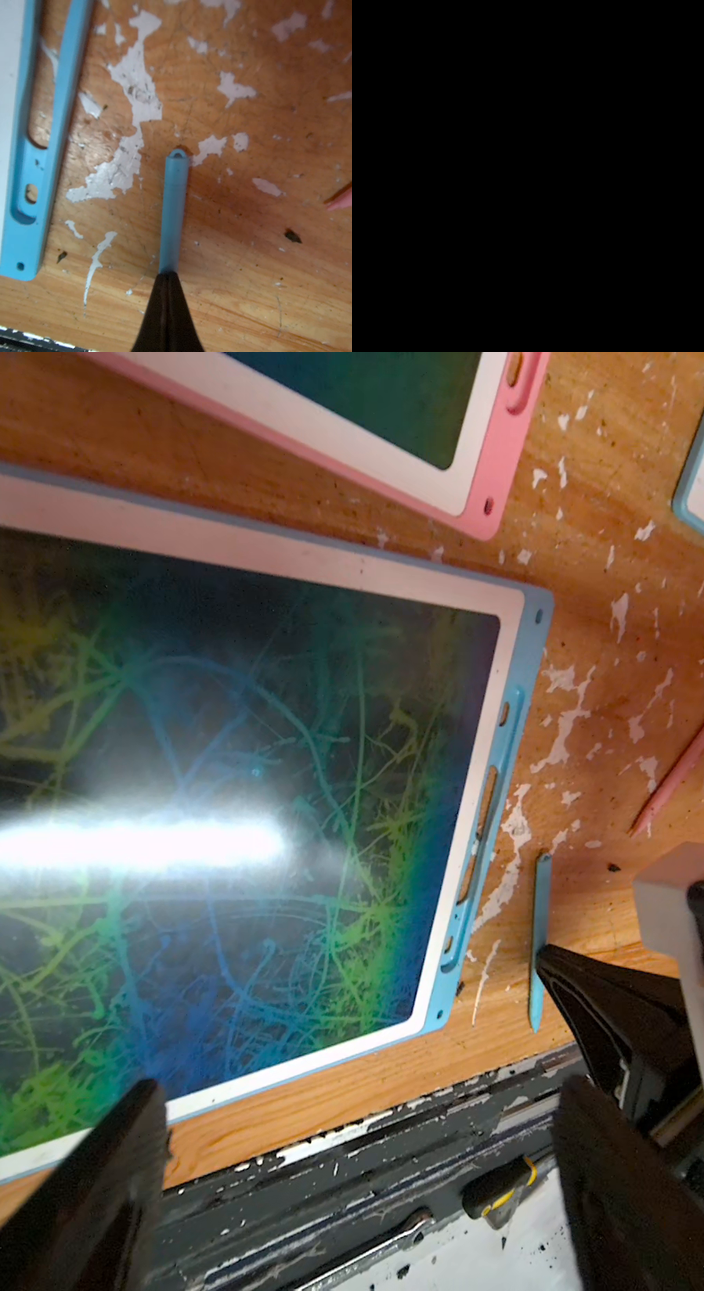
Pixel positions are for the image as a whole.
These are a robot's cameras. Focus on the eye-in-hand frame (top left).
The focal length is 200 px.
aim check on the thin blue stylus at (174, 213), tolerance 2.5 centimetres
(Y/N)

N

